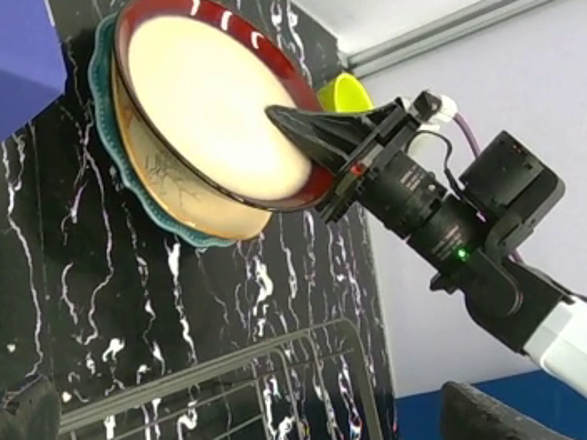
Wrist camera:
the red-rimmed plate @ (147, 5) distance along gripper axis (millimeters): 400
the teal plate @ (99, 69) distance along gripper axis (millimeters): 336
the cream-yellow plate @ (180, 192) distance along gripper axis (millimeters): 285
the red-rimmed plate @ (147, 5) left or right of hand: left
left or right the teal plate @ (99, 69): left
